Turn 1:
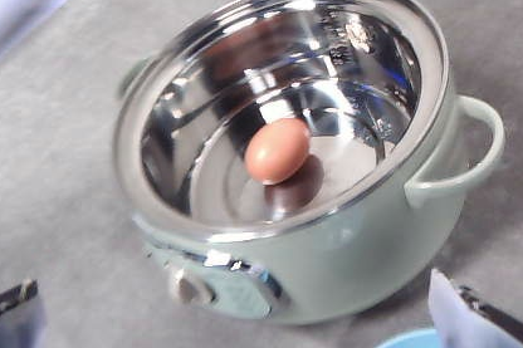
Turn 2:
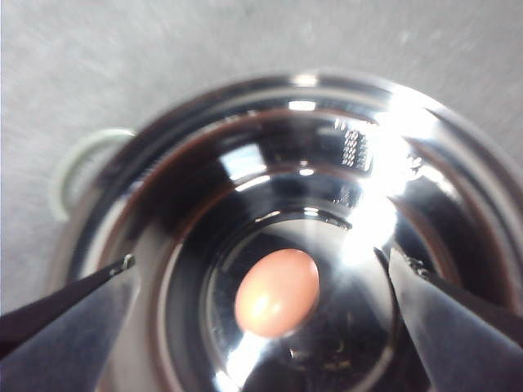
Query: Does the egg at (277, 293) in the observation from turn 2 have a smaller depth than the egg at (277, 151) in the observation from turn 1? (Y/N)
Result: Y
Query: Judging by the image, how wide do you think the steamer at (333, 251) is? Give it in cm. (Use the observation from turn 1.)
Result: approx. 23.0 cm
